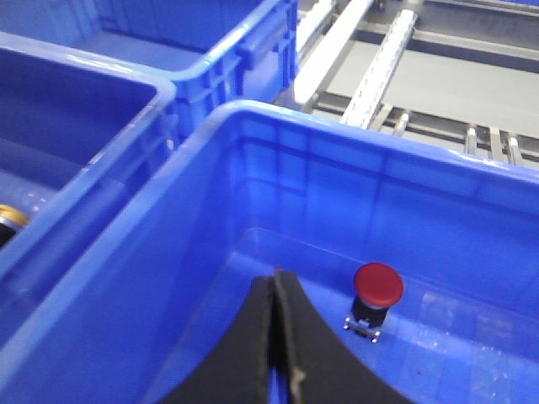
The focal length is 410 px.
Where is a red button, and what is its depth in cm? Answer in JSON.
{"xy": [379, 285], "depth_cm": 33.1}
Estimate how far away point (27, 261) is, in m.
0.265
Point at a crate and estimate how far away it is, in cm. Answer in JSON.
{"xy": [223, 50], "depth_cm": 42.7}
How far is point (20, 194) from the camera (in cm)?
50.7
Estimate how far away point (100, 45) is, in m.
0.757
